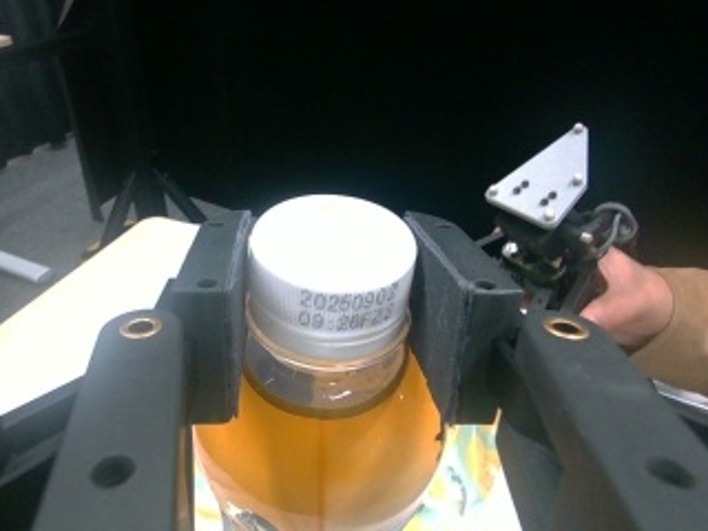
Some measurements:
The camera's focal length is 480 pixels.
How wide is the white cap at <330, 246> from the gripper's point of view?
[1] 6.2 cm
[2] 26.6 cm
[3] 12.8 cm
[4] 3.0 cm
[4]
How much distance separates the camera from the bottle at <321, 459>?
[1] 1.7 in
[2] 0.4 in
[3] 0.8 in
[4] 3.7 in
[4]
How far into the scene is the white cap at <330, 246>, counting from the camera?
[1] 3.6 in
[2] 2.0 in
[1]
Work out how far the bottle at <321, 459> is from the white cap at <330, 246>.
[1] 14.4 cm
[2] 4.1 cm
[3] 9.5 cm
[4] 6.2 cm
[2]
